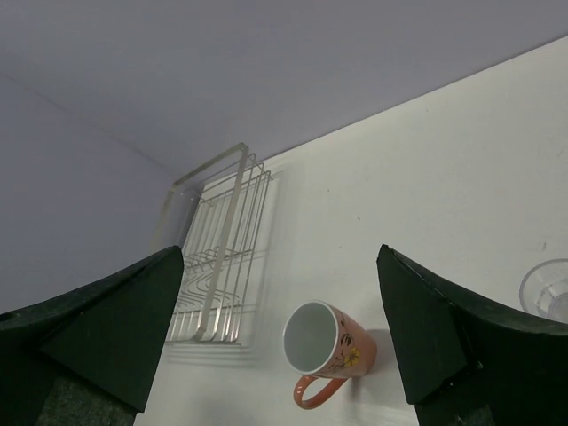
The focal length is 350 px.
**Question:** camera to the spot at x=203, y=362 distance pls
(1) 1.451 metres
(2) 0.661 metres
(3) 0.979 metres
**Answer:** (2) 0.661 metres

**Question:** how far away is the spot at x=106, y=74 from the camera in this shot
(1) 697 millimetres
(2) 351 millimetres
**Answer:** (1) 697 millimetres

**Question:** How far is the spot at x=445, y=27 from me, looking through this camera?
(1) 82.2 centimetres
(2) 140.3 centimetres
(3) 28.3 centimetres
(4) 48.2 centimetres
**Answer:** (4) 48.2 centimetres

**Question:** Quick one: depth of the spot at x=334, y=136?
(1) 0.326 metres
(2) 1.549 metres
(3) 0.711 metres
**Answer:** (3) 0.711 metres

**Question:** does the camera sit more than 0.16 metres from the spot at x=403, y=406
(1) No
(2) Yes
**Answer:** (2) Yes

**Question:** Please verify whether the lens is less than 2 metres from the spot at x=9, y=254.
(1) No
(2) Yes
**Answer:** (2) Yes

